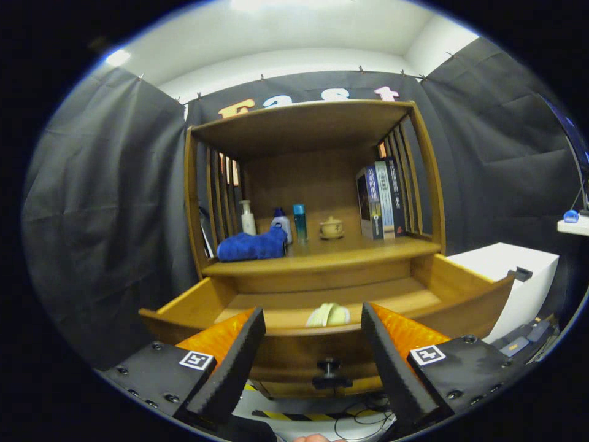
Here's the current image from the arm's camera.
What distance separates the wooden drawer at pixel [466, 288] from the white pump bottle at pixel [247, 217]? A rough figure will do. Don't use digits.
Six hundred eighty-three millimetres.

Please report the distance between the lens and the small lidded pot at pixel [331, 228]. A rough figure will do. Don't use digits.
Six hundred seventy-four millimetres.

distance camera the blue cloth at pixel [251, 245]
A rough figure will do. Don't use digits.
Four hundred eighty-four millimetres.

What is the depth value of the wooden drawer at pixel [466, 288]? A rough figure will do. Don't use digits.
Two hundred thirty-five millimetres.

Where along the depth axis is the white pump bottle at pixel [247, 217], counting from the camera? A rough figure will do. Don't use digits.
Seven hundred eight millimetres.

